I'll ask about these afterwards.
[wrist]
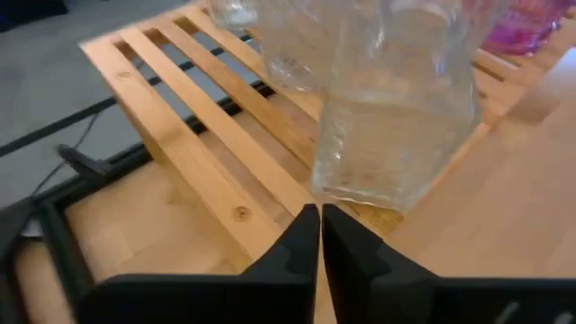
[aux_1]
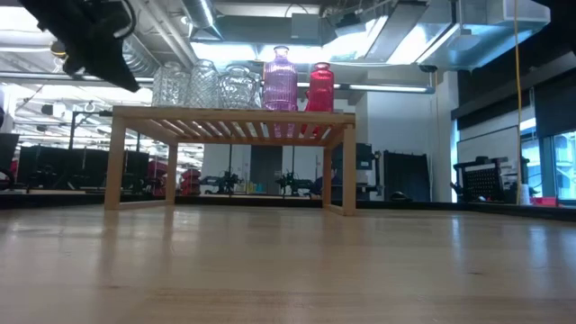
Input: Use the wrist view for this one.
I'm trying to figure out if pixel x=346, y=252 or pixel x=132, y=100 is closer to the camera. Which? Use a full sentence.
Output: In the depth comparison of pixel x=346, y=252 and pixel x=132, y=100, the closer one is pixel x=346, y=252.
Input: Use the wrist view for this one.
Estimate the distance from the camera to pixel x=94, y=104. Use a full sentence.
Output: Relative to the camera, pixel x=94, y=104 sits at a depth of 160.7 cm.
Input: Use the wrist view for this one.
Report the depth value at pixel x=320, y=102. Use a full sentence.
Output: Pixel x=320, y=102 appears at a camera distance of 20.1 cm.
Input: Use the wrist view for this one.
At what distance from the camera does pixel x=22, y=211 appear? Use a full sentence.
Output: By my estimate, pixel x=22, y=211 is 31.5 cm from the camera.
